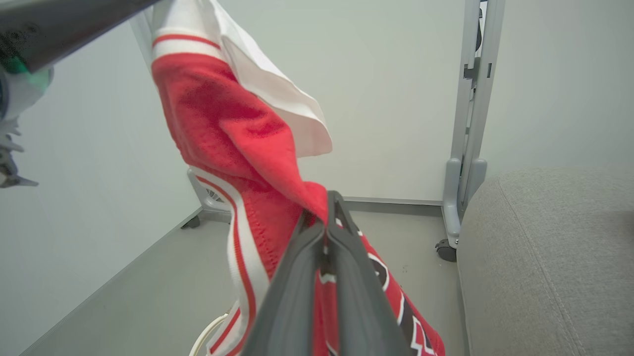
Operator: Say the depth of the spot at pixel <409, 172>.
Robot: 31.7 inches
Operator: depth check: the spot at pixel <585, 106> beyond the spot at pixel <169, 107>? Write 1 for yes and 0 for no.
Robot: 1
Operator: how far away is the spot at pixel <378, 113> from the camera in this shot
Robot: 29.4 inches
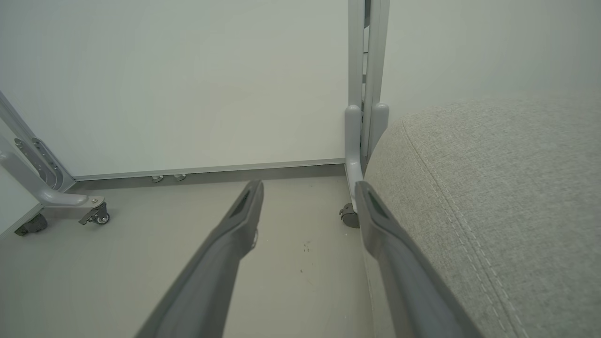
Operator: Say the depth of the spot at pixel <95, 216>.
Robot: 25.9 inches
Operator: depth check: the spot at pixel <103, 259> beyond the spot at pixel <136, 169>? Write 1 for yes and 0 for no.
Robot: 0
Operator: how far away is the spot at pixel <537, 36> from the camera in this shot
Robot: 18.1 inches
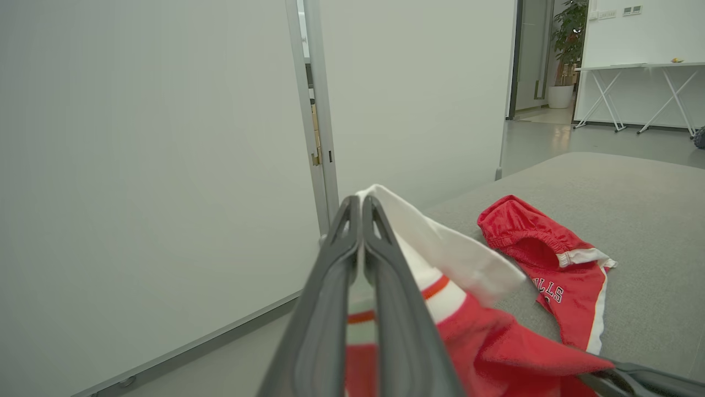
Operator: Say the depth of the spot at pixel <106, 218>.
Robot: 21.5 inches
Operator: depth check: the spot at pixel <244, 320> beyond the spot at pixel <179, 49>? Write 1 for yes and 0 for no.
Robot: 1
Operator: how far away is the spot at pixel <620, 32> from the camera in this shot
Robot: 107.4 inches
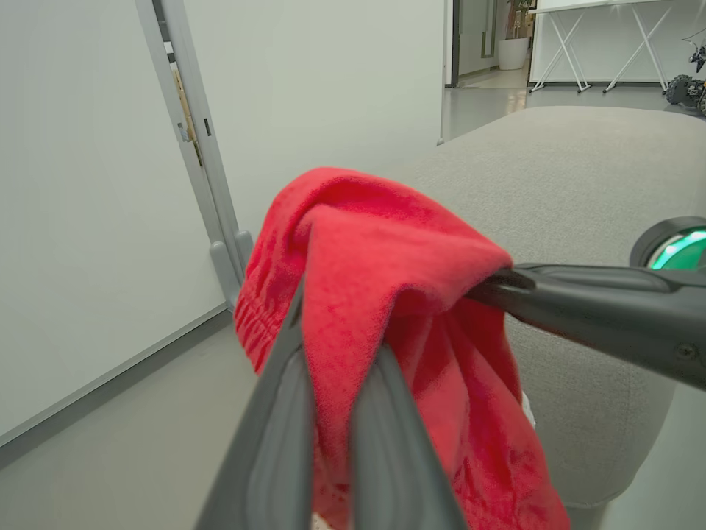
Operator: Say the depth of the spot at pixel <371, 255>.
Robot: 3.3 inches
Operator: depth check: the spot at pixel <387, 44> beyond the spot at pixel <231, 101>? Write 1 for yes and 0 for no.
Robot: 1
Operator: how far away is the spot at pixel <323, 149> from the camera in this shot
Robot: 38.4 inches
